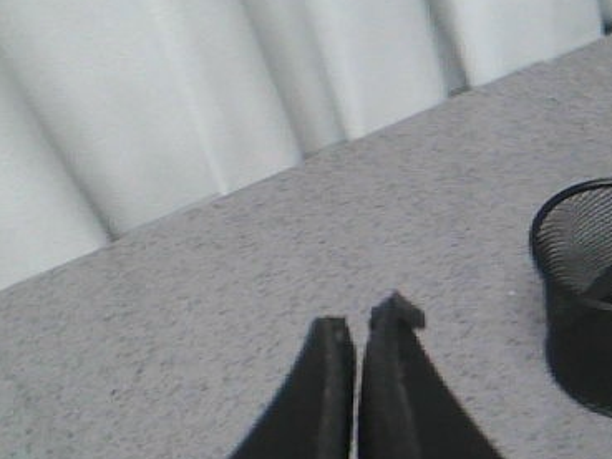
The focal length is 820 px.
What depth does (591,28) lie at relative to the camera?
66.6 centimetres

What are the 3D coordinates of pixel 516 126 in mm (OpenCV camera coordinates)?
(162, -78, 616)

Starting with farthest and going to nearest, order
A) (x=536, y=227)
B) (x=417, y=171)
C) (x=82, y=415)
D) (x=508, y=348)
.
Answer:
(x=417, y=171)
(x=82, y=415)
(x=508, y=348)
(x=536, y=227)

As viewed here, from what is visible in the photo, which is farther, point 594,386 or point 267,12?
point 267,12

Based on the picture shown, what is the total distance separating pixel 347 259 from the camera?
56.1 cm

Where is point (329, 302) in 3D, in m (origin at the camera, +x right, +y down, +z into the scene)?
(0.015, 0.047, 0.538)

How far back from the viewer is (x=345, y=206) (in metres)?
0.60

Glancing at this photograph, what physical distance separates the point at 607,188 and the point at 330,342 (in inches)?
14.13

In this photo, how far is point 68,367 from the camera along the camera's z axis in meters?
0.55

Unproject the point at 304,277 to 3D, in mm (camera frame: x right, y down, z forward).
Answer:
(-1, 32, 557)

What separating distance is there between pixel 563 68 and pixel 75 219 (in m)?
0.40

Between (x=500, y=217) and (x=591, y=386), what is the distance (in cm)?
15.4

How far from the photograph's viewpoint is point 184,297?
1.869 feet

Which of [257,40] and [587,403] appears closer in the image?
[587,403]

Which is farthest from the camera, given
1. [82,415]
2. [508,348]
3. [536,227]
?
[82,415]

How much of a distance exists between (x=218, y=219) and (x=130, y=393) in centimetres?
14.7

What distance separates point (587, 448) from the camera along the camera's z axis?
1.419 feet

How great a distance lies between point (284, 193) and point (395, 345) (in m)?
0.52

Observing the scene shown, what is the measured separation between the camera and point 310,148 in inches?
25.81

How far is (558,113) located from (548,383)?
240 millimetres

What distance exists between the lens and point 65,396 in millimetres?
535

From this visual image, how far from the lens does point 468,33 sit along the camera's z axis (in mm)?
636

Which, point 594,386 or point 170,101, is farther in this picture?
point 170,101
